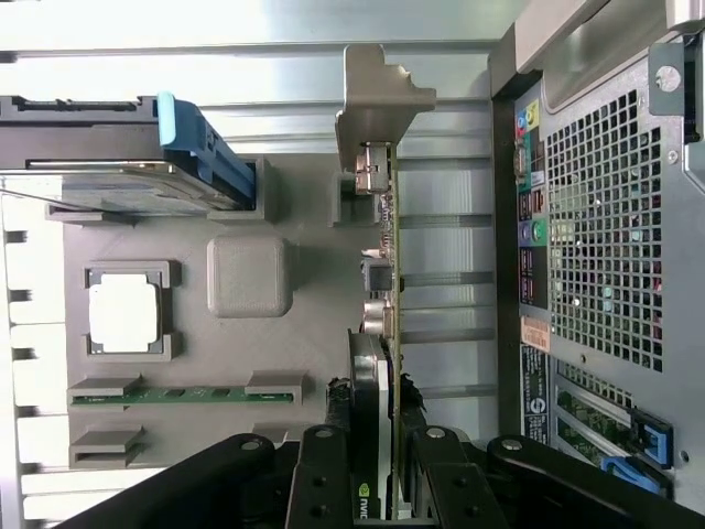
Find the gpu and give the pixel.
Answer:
(381,266)

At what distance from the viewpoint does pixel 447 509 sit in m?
0.075

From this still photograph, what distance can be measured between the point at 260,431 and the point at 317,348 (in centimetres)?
6.6

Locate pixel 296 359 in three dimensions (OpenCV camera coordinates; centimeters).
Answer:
(-3.7, 6.1, 29.3)

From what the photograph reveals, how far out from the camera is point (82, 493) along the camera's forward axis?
0.981 feet

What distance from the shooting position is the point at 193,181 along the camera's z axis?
6.53 inches

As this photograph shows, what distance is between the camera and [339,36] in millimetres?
293

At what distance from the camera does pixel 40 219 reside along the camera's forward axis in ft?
0.956

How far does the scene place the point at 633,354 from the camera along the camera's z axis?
17.6 cm

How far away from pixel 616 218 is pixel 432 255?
12.9cm

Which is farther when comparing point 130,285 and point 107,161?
point 130,285

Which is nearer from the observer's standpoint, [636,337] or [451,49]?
[636,337]

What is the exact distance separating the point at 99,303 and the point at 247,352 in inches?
3.83

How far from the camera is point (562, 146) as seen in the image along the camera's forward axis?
0.229 meters

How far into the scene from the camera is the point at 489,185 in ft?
0.978

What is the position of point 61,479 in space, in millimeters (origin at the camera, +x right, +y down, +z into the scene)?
(-202, 146, 298)

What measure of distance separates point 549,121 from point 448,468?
212 mm

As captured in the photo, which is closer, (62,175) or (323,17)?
(62,175)
